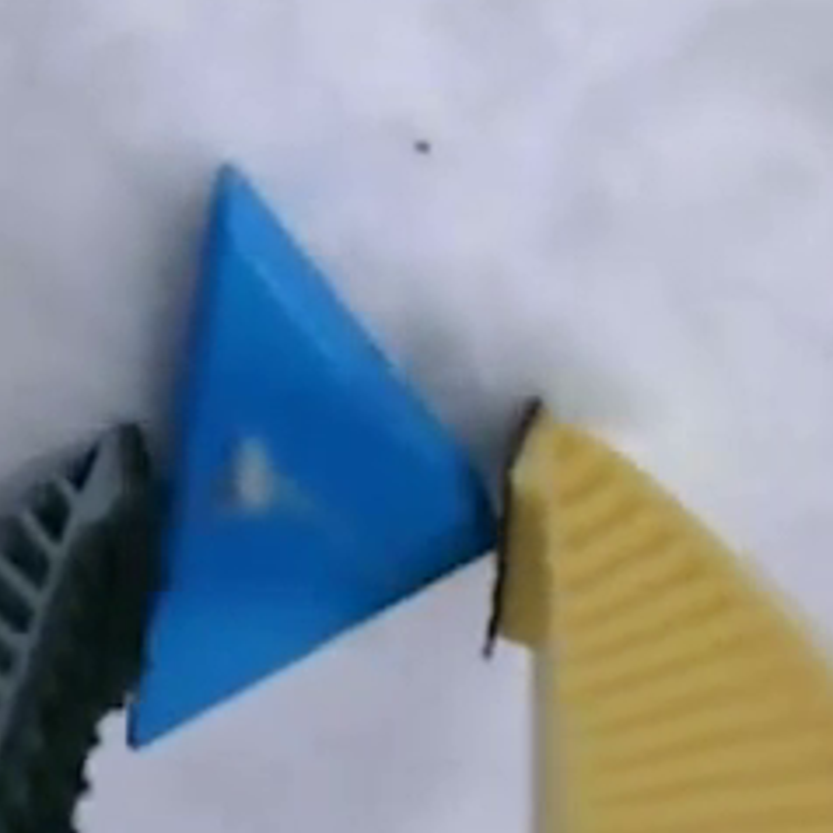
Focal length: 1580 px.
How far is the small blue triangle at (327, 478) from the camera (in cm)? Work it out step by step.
True span ≈ 2.4 cm
Opposite edges: (166, 456), (492, 501)
Span in the image = sqrt((492 - 166)^2 + (501 - 456)^2) = 329 px
Depth = focal length * true span / span in the image = 1580 * 2.4 / 329 = 11.5 cm
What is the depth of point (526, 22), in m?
0.107
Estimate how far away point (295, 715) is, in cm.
13.1
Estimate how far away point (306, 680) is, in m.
0.130
